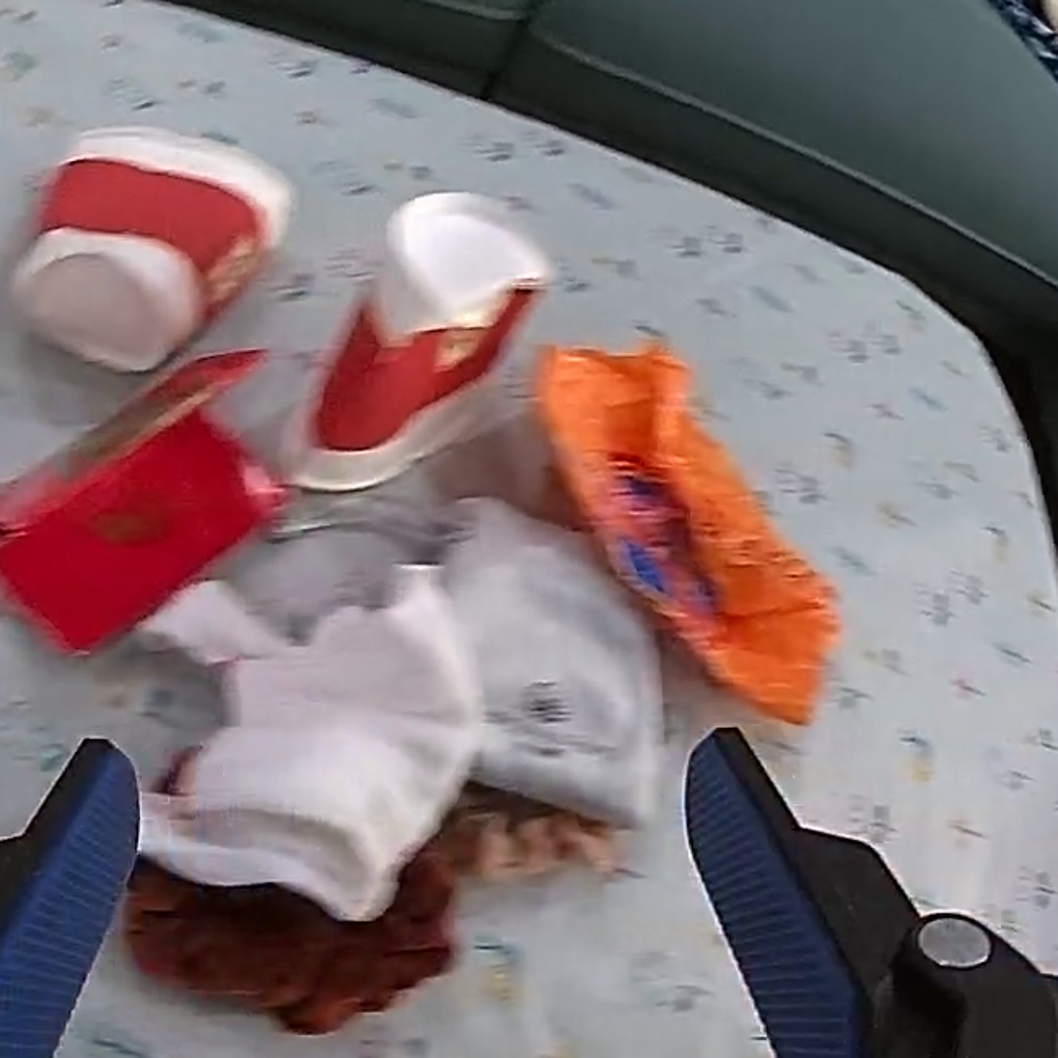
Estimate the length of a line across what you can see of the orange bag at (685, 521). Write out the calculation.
Physical span ~ 14.7 cm
Edge pixels: (571, 348), (811, 713)
Apparent span = sqrt((811 - 571)**2 + (713 - 348)**2) = 437 px
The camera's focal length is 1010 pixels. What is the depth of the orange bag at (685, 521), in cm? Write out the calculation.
Distance from the camera = focal length * physical span / apparent span = 1010 * 14.7 / 437 = 34.0 cm
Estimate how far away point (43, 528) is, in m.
0.28
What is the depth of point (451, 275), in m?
0.27
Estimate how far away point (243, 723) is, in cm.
23.9
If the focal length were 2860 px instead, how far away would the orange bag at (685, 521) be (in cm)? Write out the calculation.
Distance from the camera = focal length * physical span / apparent span = 2860 * 14.7 / 437 = 96.2 cm
